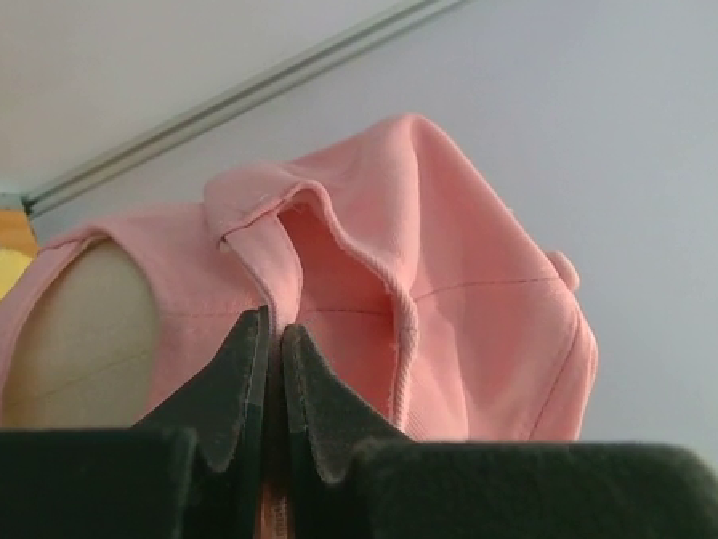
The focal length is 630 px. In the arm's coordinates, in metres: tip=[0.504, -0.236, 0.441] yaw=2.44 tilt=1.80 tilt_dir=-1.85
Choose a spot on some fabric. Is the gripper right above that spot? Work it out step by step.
Fabric: pixel (375, 239)
Going straight down, the gripper lands at: (137, 396)
Gap right in the picture ≈ 0.004 m
Gap up in the picture ≈ 0.031 m
Picture right, in the arm's axes = (cos(yaw), sin(yaw)) = (cos(2.44), sin(2.44)) = (-0.764, 0.645)
Picture up, in the arm's axes = (-sin(yaw), cos(yaw)) = (-0.645, -0.764)
Move = gap right × picture right + gap up × picture up = 0.004 × (-0.764, 0.645) + 0.031 × (-0.645, -0.764) = (-0.023, -0.021) m
New position = tip + move = (0.504, -0.236) + (-0.023, -0.021) = (0.481, -0.257) m
Length of the move = √((-0.023)² + (-0.021)²) = 0.031 m
Lined up (within 0.02 m)? 0.031 ≥ 0.02, so no
